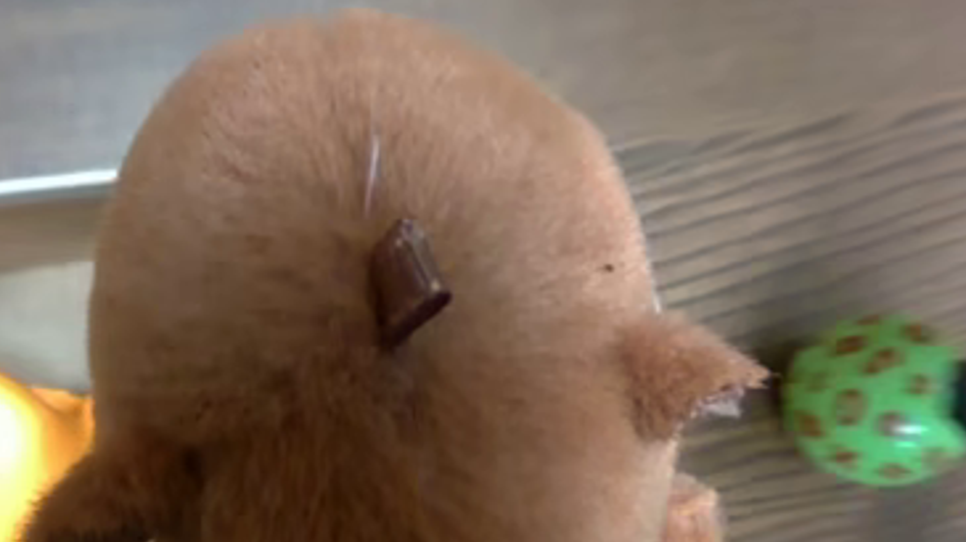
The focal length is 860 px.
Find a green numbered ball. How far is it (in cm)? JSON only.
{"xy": [869, 384], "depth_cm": 31.1}
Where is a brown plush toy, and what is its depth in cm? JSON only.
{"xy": [403, 382], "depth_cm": 7.2}
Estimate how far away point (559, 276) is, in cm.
7.8
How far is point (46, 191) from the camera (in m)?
0.20
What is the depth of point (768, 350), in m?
0.36
